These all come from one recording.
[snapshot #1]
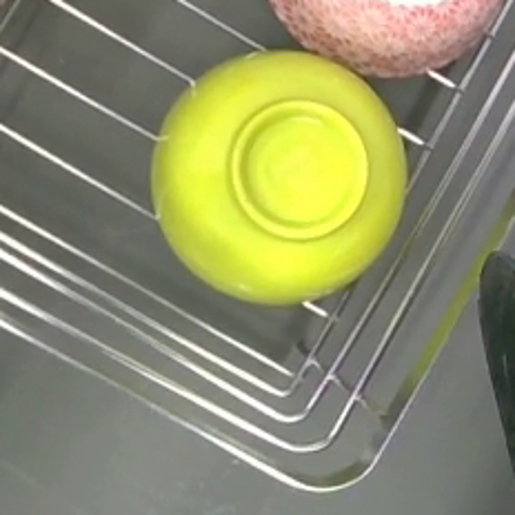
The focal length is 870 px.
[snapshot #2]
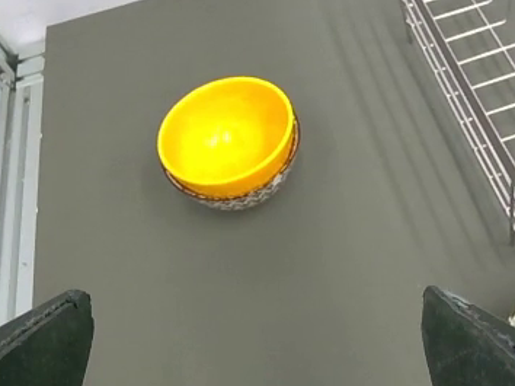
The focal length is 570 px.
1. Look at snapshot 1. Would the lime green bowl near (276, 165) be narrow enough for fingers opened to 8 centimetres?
no
